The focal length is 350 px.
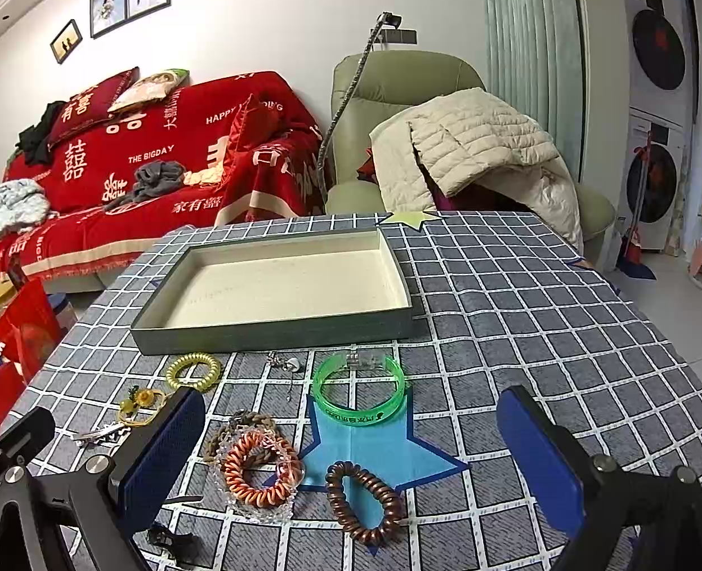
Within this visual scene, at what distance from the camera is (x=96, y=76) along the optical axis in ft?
5.058

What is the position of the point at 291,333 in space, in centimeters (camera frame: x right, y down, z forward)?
(-5.4, 4.4, 31.4)

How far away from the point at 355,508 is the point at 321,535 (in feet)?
0.094

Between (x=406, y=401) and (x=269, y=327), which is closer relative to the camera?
(x=406, y=401)

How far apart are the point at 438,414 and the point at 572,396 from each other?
123 mm

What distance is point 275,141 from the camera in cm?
127.8

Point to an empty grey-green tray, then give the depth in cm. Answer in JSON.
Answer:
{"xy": [275, 329], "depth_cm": 31.1}

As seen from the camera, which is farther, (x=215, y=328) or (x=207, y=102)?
(x=207, y=102)

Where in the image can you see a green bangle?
(360, 392)

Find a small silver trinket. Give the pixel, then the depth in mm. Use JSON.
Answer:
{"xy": [287, 361], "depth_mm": 298}

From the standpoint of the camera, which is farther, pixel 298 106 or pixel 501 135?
pixel 298 106

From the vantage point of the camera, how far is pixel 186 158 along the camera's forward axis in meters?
1.549

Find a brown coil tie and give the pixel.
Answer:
(366, 501)

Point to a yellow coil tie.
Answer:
(193, 370)

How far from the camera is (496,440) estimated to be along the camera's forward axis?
0.219 metres

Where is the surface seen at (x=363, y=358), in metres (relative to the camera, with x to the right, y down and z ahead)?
(0.012, 0.065, 0.305)

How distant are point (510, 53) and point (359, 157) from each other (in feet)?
3.257

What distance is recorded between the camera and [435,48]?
156.9 cm

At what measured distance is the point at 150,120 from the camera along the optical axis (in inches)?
59.83

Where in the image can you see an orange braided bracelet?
(260, 476)

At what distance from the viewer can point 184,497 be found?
0.187 m

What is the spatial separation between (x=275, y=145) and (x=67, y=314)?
895mm

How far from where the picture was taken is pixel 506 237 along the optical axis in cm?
52.6
